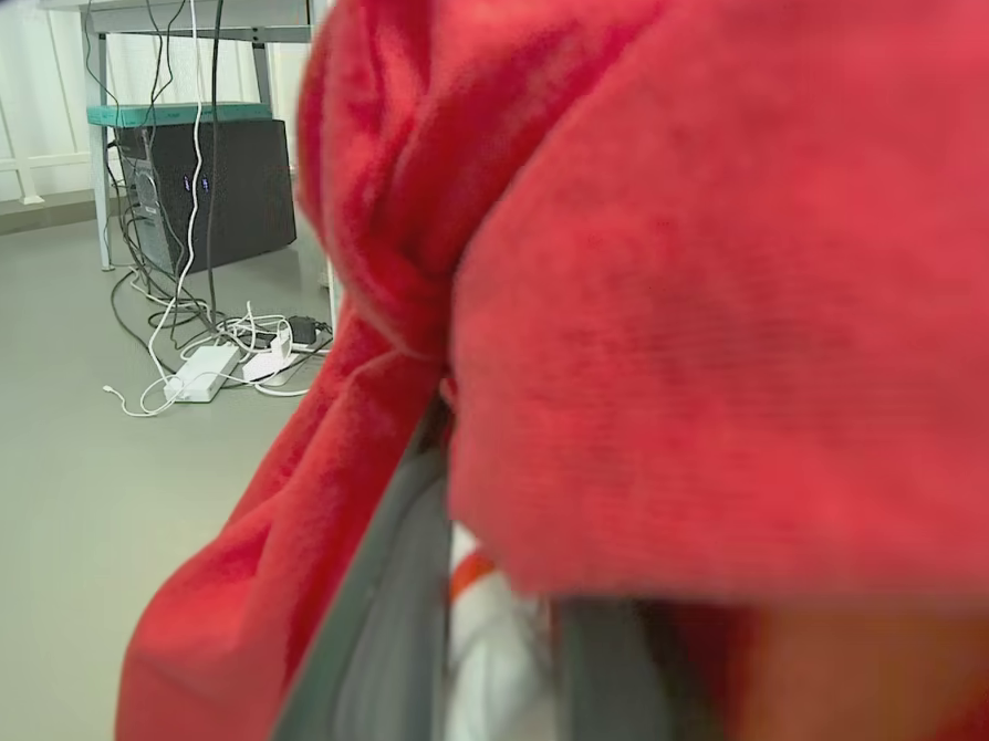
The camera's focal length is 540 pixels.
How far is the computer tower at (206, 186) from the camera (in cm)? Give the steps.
Physical span ≈ 47.7 cm
Endpoints: (200, 125), (216, 266)
Apparent span = √((216 - 200)² + (266 - 125)²) = 142 px
Distance from the camera = focal length × physical span / apparent span = 540 × 47.7 / 142 = 181.4 cm
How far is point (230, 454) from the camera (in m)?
0.995
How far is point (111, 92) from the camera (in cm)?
158.3
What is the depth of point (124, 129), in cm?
160.8
